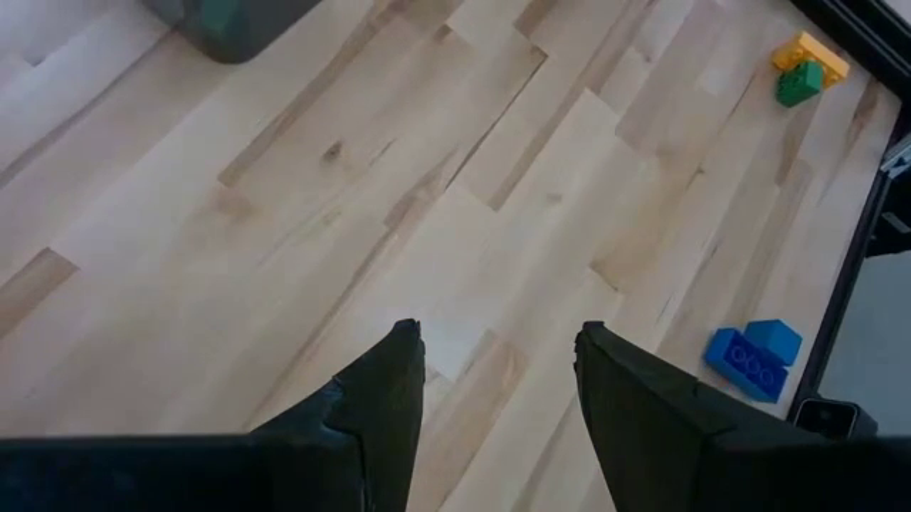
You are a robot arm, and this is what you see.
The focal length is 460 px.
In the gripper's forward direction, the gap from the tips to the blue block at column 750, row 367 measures 23.3cm.
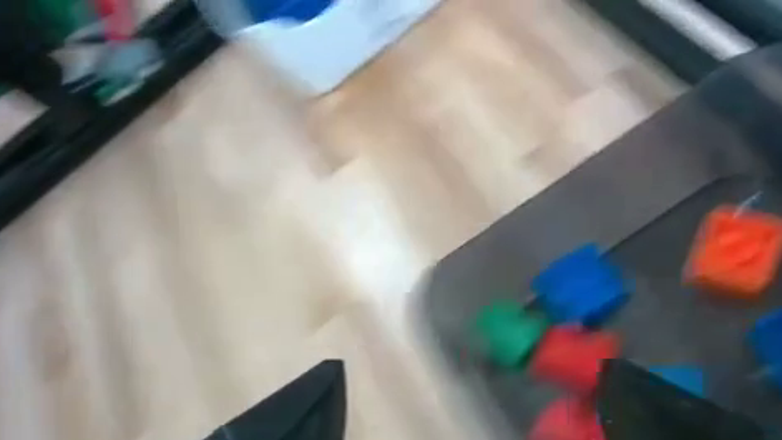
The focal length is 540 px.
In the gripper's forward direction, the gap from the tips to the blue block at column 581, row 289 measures 15.9cm.
